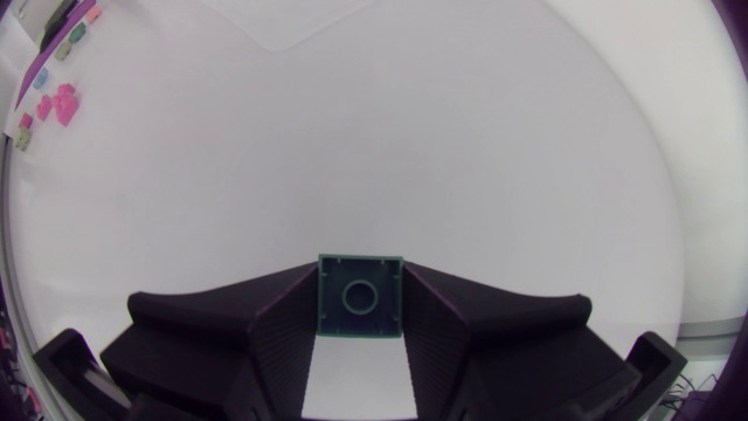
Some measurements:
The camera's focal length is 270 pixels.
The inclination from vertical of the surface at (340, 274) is 83°.
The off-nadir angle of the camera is 14°.
